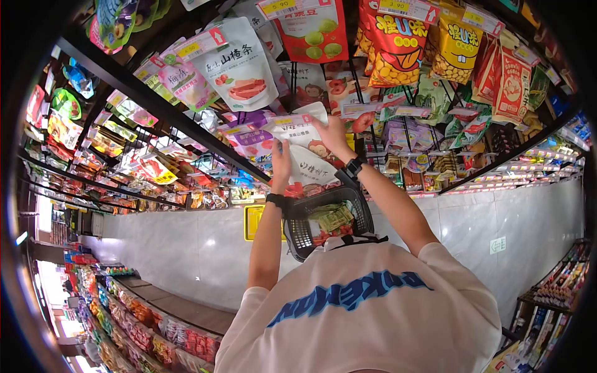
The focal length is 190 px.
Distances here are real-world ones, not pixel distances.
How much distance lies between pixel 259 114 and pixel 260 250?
0.384m

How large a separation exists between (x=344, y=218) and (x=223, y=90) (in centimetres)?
125.0

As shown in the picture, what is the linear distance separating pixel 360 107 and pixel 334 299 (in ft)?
1.393

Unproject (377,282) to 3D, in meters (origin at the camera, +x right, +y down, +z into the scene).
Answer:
(0.110, 0.136, 0.263)

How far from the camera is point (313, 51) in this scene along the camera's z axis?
38.4 cm

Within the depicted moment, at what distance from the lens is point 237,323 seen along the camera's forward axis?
10.24 inches

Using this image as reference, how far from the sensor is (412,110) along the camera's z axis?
0.410 m

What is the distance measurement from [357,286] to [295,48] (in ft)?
1.798

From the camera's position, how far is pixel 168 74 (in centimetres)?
28.5

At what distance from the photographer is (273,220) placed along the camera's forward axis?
49.4cm

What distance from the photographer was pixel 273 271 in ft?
1.430

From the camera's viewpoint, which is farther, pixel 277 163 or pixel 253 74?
pixel 277 163

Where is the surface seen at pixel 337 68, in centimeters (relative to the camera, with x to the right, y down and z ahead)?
(10.2, -41.7, 52.5)

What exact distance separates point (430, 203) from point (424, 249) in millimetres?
1490

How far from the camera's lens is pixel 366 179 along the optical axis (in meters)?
0.432

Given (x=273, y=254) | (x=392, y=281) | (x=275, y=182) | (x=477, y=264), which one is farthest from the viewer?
(x=477, y=264)

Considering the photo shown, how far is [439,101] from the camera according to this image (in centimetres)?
48.7

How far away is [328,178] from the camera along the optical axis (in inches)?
24.39

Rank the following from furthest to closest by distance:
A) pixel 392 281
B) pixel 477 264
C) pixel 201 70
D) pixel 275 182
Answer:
1. pixel 477 264
2. pixel 275 182
3. pixel 201 70
4. pixel 392 281

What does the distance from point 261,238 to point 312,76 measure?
1.855 ft

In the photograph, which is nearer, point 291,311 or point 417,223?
point 291,311

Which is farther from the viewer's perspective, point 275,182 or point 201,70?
point 275,182

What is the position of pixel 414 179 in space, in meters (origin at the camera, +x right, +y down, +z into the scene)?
(0.851, -0.122, 1.329)
